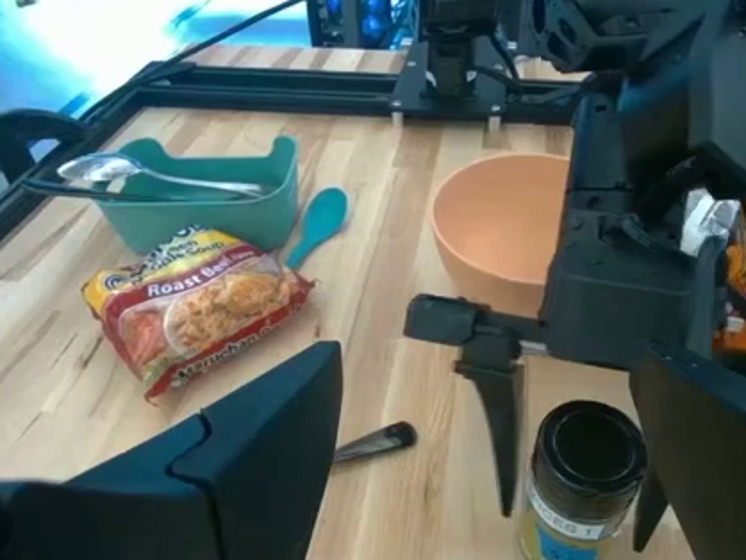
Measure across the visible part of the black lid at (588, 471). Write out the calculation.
Real span ≈ 4.6 cm
Edges: (588, 402), (588, 519)
Apparent span = 519 − 402 = 117 px
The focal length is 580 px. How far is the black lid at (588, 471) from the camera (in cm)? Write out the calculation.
Depth = focal length × real span / apparent span = 580 × 4.6 / 117 = 22.8 cm
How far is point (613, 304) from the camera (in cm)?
20.1
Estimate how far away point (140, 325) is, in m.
0.357
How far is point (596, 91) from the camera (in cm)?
27.1
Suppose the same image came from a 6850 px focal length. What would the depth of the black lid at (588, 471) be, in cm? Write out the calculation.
Depth = focal length × real span / apparent span = 6850 × 4.6 / 117 = 269.3 cm
